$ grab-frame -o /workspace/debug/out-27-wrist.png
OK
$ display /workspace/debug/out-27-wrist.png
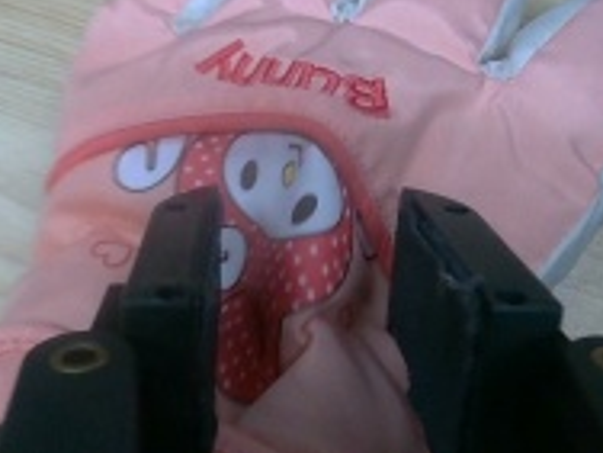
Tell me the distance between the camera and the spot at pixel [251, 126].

11.3 centimetres.

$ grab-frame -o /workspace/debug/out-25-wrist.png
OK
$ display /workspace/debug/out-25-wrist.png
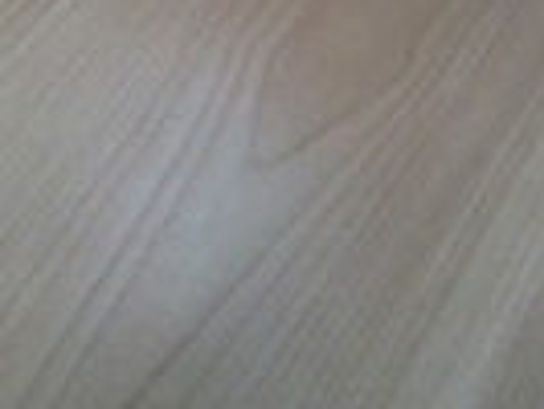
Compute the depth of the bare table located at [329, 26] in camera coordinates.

16.1 centimetres.

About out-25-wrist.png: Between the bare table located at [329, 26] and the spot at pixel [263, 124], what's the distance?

2.6 centimetres.

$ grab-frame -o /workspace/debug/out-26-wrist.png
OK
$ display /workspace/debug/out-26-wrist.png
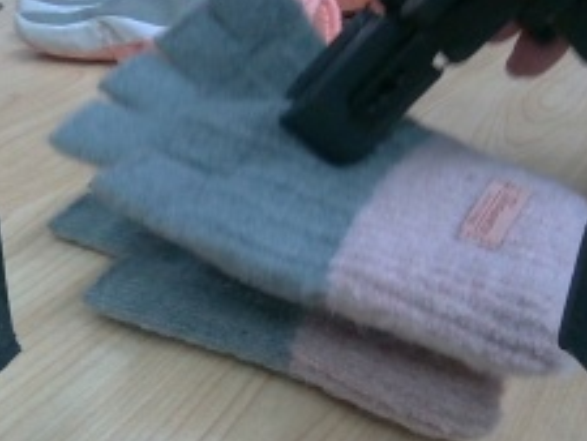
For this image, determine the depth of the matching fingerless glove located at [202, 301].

16.6 centimetres.

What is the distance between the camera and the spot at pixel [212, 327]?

15.9 centimetres.

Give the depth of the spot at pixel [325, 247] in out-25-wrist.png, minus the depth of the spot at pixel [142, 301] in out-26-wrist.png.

-3.0 centimetres.

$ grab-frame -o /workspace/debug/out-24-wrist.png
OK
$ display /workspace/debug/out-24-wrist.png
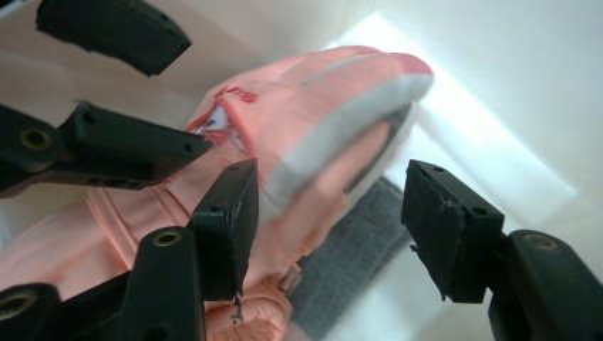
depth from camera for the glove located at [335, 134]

9.7 centimetres.

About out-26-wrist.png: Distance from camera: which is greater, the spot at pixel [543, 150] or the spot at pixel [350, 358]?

The spot at pixel [543, 150].

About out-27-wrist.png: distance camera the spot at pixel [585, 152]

12.8 centimetres.

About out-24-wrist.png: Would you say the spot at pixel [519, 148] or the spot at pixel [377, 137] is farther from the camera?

The spot at pixel [519, 148].

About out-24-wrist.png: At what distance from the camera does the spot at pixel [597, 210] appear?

20.2 centimetres.

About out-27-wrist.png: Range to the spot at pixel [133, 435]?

6.0 centimetres.

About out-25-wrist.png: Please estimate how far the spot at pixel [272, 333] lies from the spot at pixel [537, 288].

3.9 centimetres.

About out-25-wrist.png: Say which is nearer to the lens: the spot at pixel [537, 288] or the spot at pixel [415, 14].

The spot at pixel [537, 288].

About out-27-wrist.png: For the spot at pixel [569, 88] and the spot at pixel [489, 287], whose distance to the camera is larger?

The spot at pixel [569, 88].

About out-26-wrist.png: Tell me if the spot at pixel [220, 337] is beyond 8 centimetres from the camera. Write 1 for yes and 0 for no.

1

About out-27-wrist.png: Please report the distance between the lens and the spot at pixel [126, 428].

6.0 centimetres.

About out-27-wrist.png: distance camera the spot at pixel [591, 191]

12.7 centimetres.

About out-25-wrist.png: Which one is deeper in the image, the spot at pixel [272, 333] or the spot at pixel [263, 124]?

The spot at pixel [263, 124].

